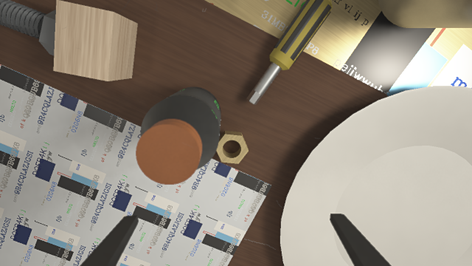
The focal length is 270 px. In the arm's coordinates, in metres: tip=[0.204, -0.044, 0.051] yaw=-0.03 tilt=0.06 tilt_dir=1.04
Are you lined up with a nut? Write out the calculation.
Nut: pixel (231, 156)
Spot straight below the gripper: (229, 147)
Error right in the image ≈ 0.001 m
Error up in the image ≈ -0.006 m
Image right, in the arm's axes = (cos(yaw), sin(yaw)) = (cos(-0.03), sin(-0.03)) = (1.000, -0.030)
Image up, in the arm's axes = (-sin(yaw), cos(yaw)) = (0.030, 1.000)
Move = error right × image right + error up × image up = 0.001 × (1.000, -0.030) + (-0.006) × (0.030, 1.000) = (0.001, -0.006) m
Goal = tip + move = (0.204, -0.044) + (0.001, -0.006) = (0.205, -0.050) m
Distance to move = √(0.001² + (-0.006)²) = 0.006 m
Lined up (within 0.02 m)? 0.006 < 0.02, so yes
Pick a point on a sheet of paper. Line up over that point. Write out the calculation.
Sheet of paper: pixel (102, 182)
Spot straight below the gripper: (229, 147)
Error right in the image ≈ -0.119 m
Error up in the image ≈ -0.034 m
Image right, in the arm's axes = (cos(yaw), sin(yaw)) = (cos(-0.03), sin(-0.03)) = (1.000, -0.030)
Image up, in the arm's axes = (-sin(yaw), cos(yaw)) = (0.030, 1.000)
Move = error right × image right + error up × image up = -0.119 × (1.000, -0.030) + (-0.034) × (0.030, 1.000) = (-0.120, -0.030) m
Goal = tip + move = (0.204, -0.044) + (-0.120, -0.030) = (0.084, -0.074) m
Distance to move = √((-0.120)² + (-0.030)²) = 0.124 m
Lined up before the move (within 0.02 m)? 0.124 ≥ 0.02, so no
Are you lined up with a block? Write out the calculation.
Block: pixel (94, 42)
Spot straight below the gripper: (229, 147)
Error right in the image ≈ -0.090 m
Error up in the image ≈ 0.087 m
Image right, in the arm's axes = (cos(yaw), sin(yaw)) = (cos(-0.03), sin(-0.03)) = (1.000, -0.030)
Image up, in the arm's axes = (-sin(yaw), cos(yaw)) = (0.030, 1.000)
Move = error right × image right + error up × image up = -0.090 × (1.000, -0.030) + 0.087 × (0.030, 1.000) = (-0.087, 0.090) m
Goal = tip + move = (0.204, -0.044) + (-0.087, 0.090) = (0.117, 0.046) m
Distance to move = √((-0.087)² + 0.090²) = 0.125 m
Lined up (within 0.02 m)? 0.125 ≥ 0.02, so no
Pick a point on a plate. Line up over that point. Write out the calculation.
Plate: pixel (389, 183)
Spot straight below the gripper: (229, 147)
Error right in the image ≈ 0.152 m
Error up in the image ≈ -0.037 m
Image right, in the arm's axes = (cos(yaw), sin(yaw)) = (cos(-0.03), sin(-0.03)) = (1.000, -0.030)
Image up, in the arm's axes = (-sin(yaw), cos(yaw)) = (0.030, 1.000)
Move = error right × image right + error up × image up = 0.152 × (1.000, -0.030) + (-0.037) × (0.030, 1.000) = (0.151, -0.042) m
Goal = tip + move = (0.204, -0.044) + (0.151, -0.042) = (0.355, -0.086) m
Distance to move = √(0.151² + (-0.042)²) = 0.157 m
Lined up before the move (within 0.02 m)? 0.157 ≥ 0.02, so no
